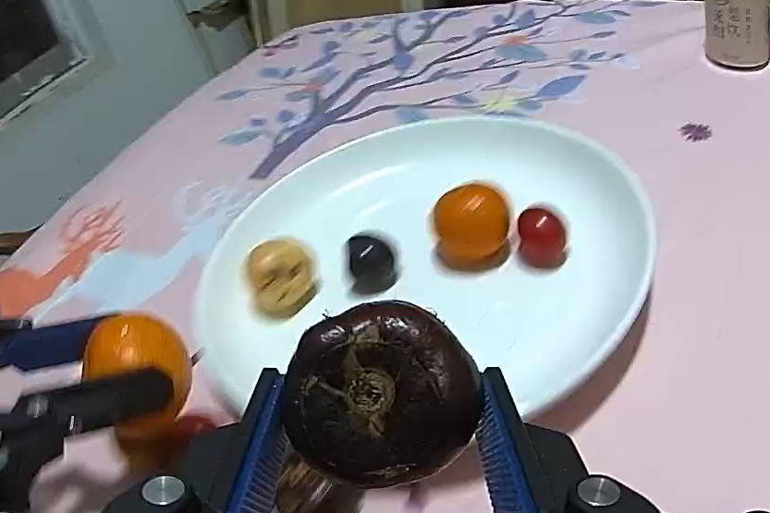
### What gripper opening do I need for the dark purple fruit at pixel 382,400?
About 3.9 centimetres across.

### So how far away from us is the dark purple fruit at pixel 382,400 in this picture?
Around 10.8 centimetres.

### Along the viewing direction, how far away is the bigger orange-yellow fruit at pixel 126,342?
Somewhere near 18.8 centimetres.

